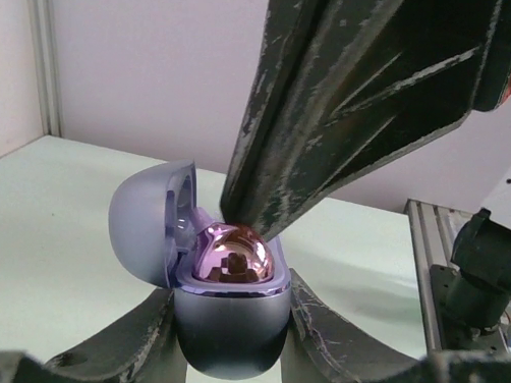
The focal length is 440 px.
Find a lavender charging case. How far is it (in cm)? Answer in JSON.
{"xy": [231, 314], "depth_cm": 9.3}
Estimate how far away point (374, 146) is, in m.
0.130
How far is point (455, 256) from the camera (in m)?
0.487
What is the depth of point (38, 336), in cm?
44.0
